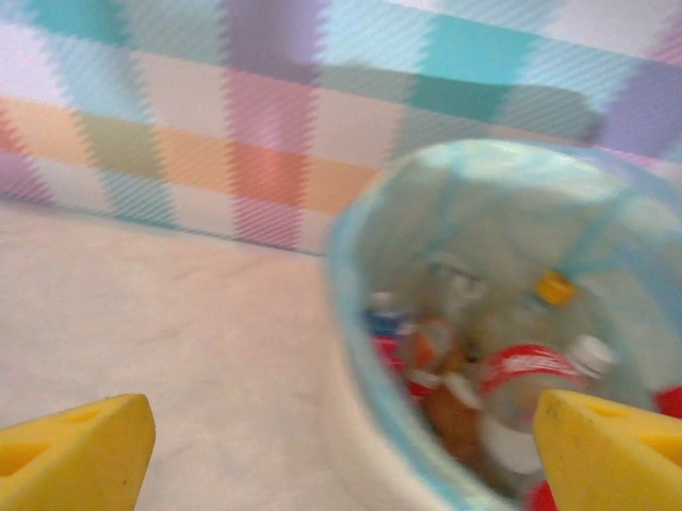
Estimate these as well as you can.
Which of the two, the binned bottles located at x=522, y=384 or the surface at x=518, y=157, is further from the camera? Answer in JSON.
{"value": "surface at x=518, y=157"}
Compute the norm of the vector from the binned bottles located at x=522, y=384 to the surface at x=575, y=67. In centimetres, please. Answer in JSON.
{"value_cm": 28}
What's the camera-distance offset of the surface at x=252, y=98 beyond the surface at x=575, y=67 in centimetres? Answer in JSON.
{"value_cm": 6}
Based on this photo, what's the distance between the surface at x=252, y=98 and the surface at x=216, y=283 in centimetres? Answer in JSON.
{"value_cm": 24}
